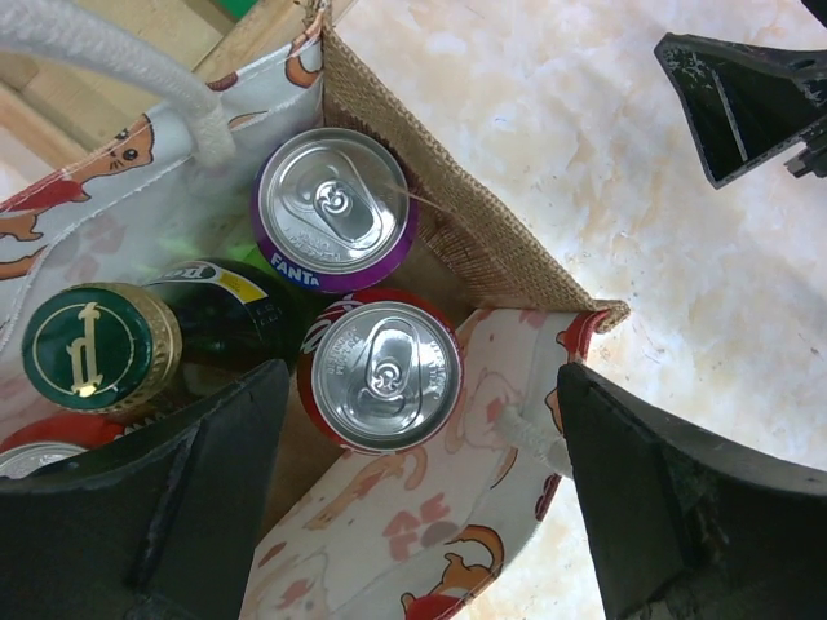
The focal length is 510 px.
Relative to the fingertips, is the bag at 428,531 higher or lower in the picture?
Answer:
Lower.
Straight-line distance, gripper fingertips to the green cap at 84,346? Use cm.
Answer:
Approx. 8.5 centimetres.
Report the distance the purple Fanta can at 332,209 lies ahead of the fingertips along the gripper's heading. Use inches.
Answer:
Approx. 2.5 inches.
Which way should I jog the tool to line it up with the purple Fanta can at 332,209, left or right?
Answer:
Left.
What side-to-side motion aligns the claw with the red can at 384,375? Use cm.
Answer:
Left by 1.4 centimetres.
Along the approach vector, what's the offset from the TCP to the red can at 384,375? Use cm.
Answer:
Approx. 2.0 centimetres.
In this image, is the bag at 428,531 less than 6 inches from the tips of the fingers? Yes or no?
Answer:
Yes.
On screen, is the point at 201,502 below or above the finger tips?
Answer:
Below.
